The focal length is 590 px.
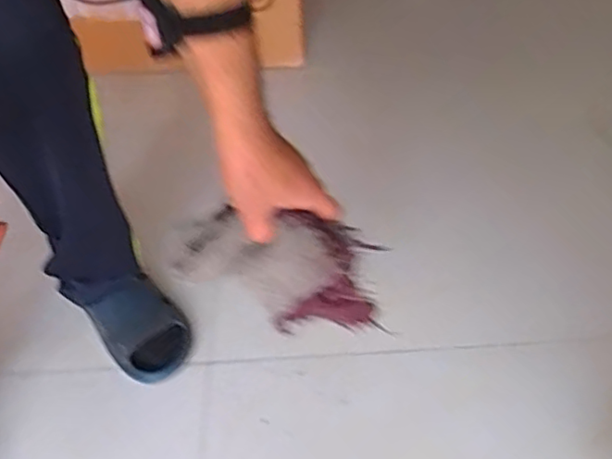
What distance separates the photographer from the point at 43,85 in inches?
23.24

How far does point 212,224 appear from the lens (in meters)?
0.576

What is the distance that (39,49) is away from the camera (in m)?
0.571

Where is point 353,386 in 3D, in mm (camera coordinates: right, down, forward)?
(67, 222, 835)

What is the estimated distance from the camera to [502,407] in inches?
31.57

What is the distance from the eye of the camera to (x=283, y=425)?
810 mm

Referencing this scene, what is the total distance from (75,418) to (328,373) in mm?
353

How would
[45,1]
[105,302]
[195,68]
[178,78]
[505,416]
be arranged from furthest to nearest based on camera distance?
[178,78] > [105,302] > [505,416] > [45,1] > [195,68]

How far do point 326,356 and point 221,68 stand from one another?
527 mm

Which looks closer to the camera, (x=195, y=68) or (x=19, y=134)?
(x=195, y=68)

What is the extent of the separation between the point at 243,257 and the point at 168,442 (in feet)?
1.236

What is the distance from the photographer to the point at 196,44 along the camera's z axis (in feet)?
1.457

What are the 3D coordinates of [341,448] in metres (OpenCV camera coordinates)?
(0.047, 0.291, 0.785)

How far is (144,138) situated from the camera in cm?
142.0

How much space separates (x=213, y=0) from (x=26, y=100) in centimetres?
26.3

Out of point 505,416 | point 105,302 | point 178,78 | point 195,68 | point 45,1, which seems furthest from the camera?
point 178,78

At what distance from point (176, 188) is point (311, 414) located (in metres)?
0.789

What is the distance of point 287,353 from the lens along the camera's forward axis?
34.93 inches

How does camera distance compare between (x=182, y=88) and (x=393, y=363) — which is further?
(x=182, y=88)

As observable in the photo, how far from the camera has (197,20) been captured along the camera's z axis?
448 mm

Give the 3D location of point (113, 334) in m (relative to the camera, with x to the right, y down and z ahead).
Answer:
(-0.280, 0.153, 0.874)

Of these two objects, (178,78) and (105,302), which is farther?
(178,78)

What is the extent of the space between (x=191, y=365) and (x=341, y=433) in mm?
244
